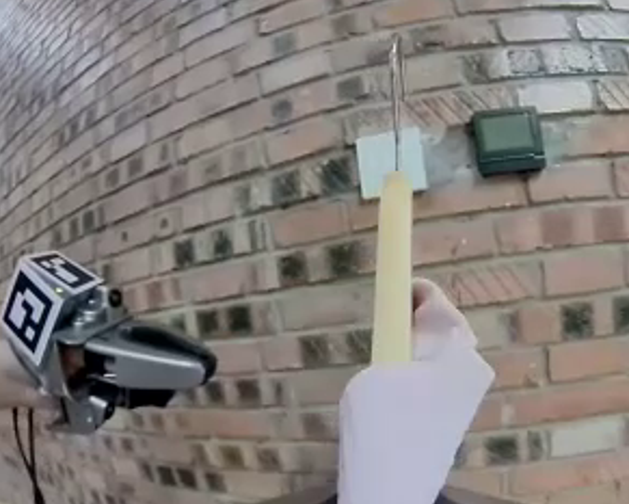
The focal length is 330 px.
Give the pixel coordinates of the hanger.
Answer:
[392,264]

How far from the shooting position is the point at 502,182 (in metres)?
0.389

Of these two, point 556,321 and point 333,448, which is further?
point 333,448

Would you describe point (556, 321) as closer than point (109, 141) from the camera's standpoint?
Yes

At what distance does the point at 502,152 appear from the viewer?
37.9 cm

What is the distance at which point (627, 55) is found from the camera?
32.2cm

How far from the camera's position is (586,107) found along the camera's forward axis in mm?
348

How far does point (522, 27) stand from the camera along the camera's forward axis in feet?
1.271

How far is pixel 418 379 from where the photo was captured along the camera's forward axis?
83 mm

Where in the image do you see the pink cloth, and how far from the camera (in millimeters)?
(398, 448), 72 millimeters

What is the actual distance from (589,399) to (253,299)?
52.8 cm

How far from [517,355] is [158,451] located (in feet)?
2.346

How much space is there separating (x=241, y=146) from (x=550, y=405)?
617mm

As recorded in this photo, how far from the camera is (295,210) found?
19.85 inches

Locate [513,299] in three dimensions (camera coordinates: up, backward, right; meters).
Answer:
(-0.057, -0.373, 0.259)

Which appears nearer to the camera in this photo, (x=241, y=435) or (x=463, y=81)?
(x=463, y=81)

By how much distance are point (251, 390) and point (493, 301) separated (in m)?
0.405

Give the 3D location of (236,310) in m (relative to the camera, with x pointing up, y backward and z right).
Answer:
(-0.092, -0.534, -0.128)

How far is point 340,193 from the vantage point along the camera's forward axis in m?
0.476
